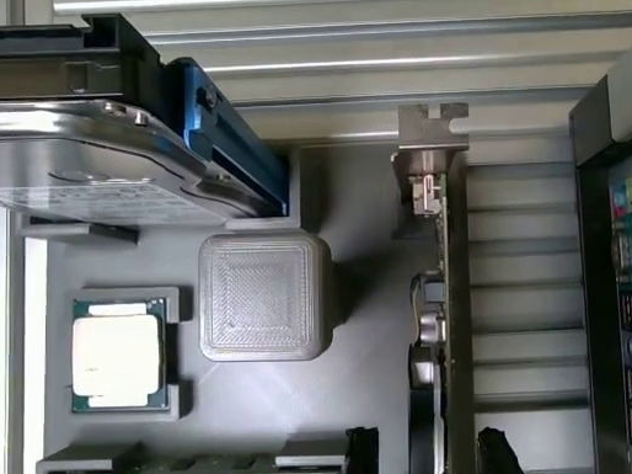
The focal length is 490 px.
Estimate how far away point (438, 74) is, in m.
0.258
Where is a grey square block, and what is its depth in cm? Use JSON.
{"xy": [264, 294], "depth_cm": 10.6}
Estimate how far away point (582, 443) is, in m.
0.244
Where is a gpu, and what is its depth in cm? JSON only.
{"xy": [442, 317], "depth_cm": 17.0}
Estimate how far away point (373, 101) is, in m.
0.258
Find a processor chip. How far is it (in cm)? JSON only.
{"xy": [117, 355], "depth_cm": 23.1}
